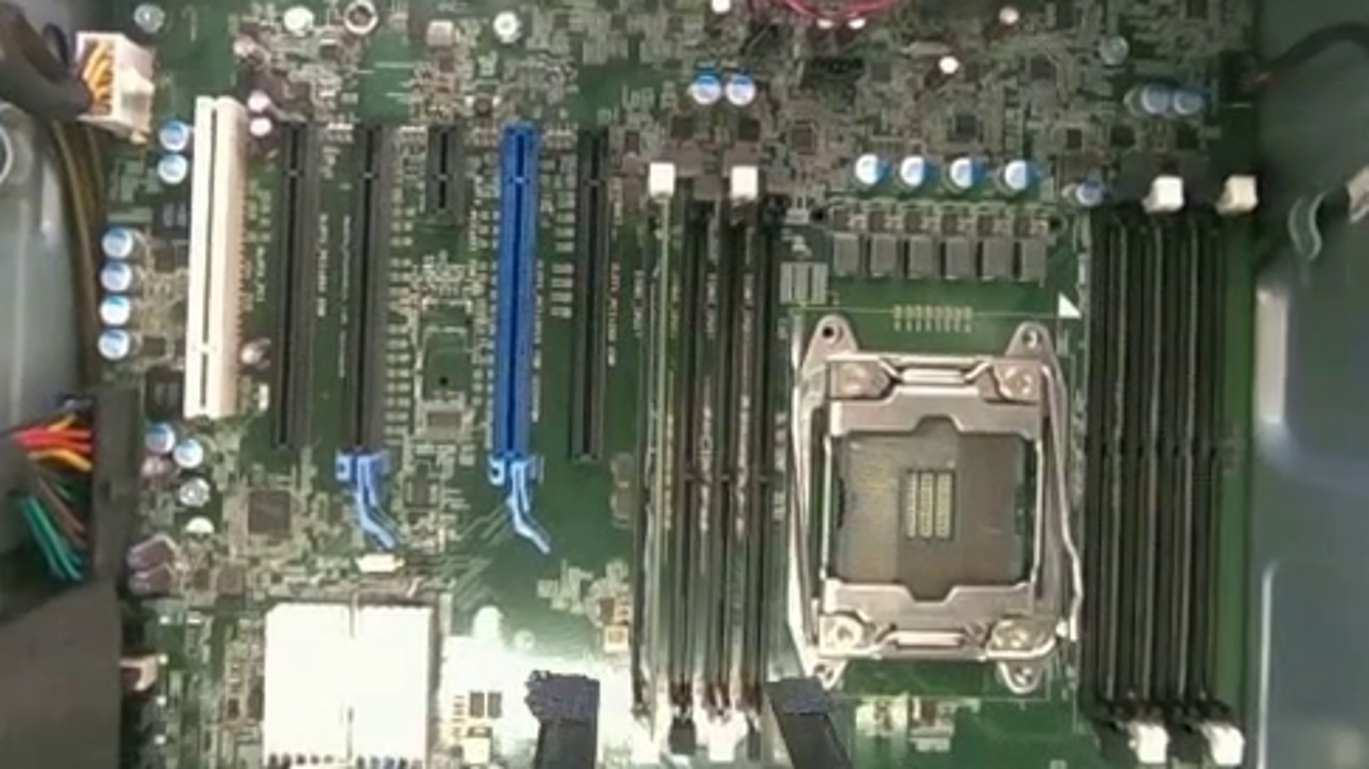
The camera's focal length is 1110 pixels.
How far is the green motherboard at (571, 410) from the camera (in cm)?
30.9
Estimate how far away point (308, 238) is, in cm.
30.5
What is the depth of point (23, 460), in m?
0.259
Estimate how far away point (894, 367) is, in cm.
30.6
